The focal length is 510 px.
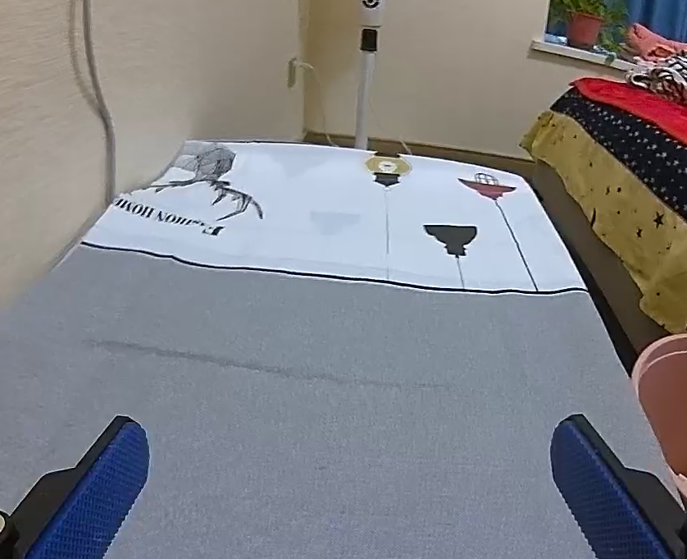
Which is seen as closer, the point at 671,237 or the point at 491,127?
the point at 671,237

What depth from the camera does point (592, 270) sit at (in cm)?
87.4

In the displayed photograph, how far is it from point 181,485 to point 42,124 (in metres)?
0.31

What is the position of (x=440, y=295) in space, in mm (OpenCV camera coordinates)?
(81, 14, 415)

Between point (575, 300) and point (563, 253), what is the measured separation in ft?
0.30

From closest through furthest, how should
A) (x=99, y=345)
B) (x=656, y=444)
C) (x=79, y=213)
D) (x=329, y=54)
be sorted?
1. (x=656, y=444)
2. (x=99, y=345)
3. (x=79, y=213)
4. (x=329, y=54)

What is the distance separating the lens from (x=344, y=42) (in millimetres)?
1531

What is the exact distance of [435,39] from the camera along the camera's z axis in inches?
58.76

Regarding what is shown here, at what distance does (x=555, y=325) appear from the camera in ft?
1.25

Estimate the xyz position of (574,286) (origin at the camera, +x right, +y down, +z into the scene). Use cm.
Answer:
(21.0, 0.6, 42.8)

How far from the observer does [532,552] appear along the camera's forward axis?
0.21 m

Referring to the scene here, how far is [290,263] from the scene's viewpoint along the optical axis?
444mm

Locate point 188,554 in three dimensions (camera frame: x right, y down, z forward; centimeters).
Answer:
(-7.3, 12.9, 20.5)

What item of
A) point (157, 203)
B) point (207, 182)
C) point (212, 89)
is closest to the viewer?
point (157, 203)

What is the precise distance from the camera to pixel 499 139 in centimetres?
166.4

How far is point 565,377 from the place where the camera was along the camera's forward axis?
329mm

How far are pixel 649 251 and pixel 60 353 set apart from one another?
75.1 cm

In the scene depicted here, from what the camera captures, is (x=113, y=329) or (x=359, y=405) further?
(x=113, y=329)

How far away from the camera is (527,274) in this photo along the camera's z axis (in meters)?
0.45

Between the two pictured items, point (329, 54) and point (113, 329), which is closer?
point (113, 329)

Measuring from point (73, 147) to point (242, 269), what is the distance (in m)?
0.20

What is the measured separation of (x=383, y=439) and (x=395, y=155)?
47.3 centimetres

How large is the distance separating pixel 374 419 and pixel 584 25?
192.1 cm
